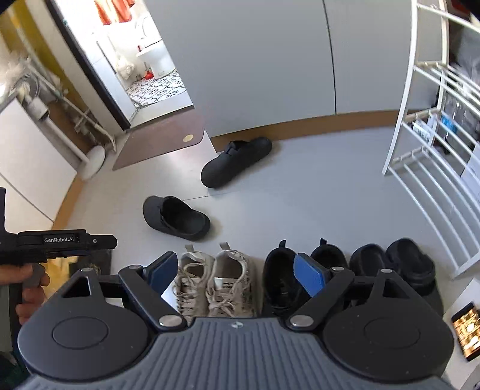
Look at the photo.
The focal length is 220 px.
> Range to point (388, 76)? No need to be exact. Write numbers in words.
Fifty-six centimetres
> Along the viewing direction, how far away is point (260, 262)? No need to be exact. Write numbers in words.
Sixty centimetres
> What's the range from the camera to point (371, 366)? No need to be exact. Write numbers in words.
Four centimetres
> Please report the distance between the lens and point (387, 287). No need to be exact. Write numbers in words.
Eight centimetres
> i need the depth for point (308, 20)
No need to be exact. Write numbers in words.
Forty-six centimetres
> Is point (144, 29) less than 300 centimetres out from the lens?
Yes
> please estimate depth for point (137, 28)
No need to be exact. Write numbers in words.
One hundred eighty-one centimetres
